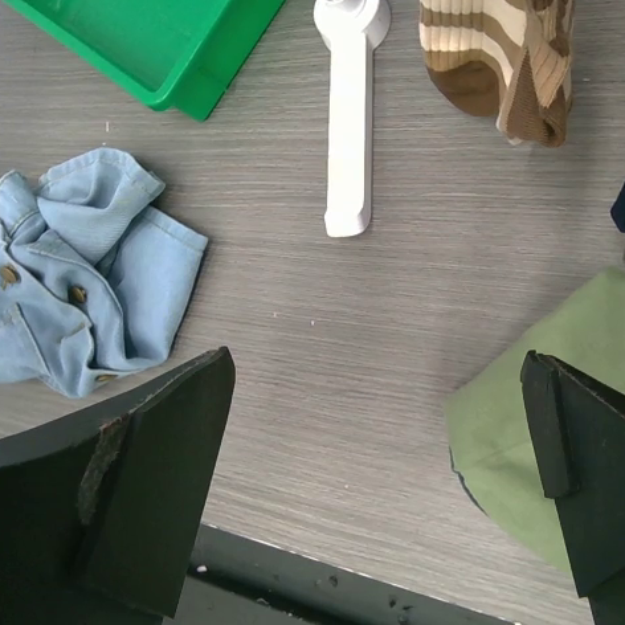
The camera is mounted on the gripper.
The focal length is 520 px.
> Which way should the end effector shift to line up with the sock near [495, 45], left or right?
Right, that's it.
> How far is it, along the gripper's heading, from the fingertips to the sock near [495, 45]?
I'd say 22.8 cm.
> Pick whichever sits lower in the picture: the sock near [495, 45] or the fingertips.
The fingertips are lower in the picture.
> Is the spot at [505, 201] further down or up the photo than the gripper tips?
The spot at [505, 201] is further up in the photo.
